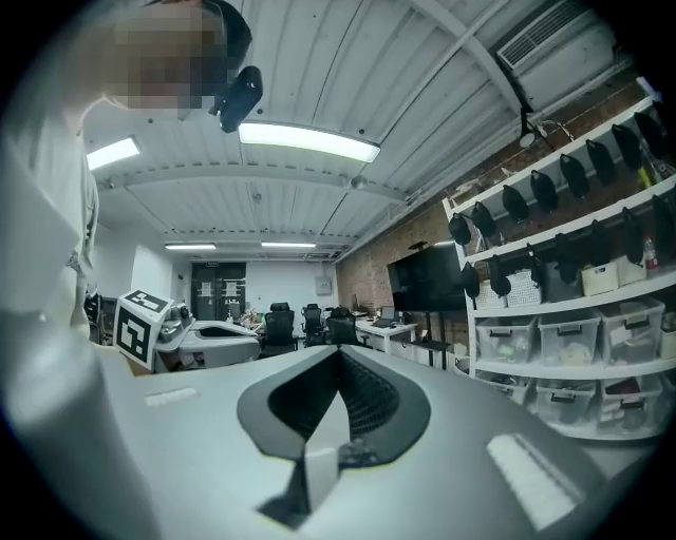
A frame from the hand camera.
Please report the distance between the lens and the surface at <288, 350>. Give it in m. -> about 2.20 m
I need to know which is nearer the camera, the surface at <464, 201> or the surface at <213, 234>. -> the surface at <464, 201>
Is the surface at <324, 315> less than 2 m away from where the picture was taken? Return a boolean. -> false
Which is closer to the camera if you compare the surface at <405, 342> and the surface at <314, 274>? -> the surface at <405, 342>
How far would I have to move to get from the surface at <213, 234> to the surface at <314, 274> in a straight line, in m? -> about 2.96 m
